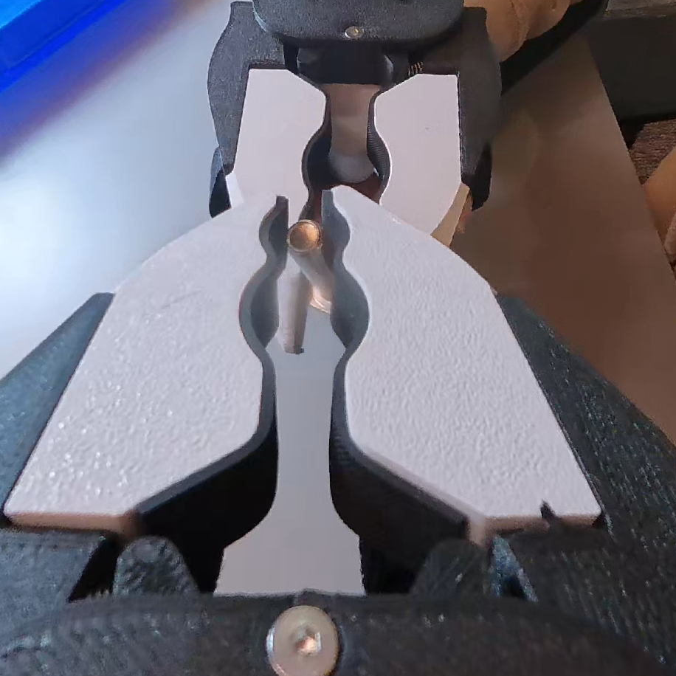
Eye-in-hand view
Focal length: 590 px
[INFO] nearest to cam (point x=459, y=490|point x=668, y=176): point x=459, y=490
[INFO] distance camera to point x=236, y=509 (inches): 3.0
[INFO] point x=271, y=310 distance from viewpoint (inches): 4.2
[INFO] depth difference (point x=262, y=305 farther than point x=522, y=428) (inches): 0.9
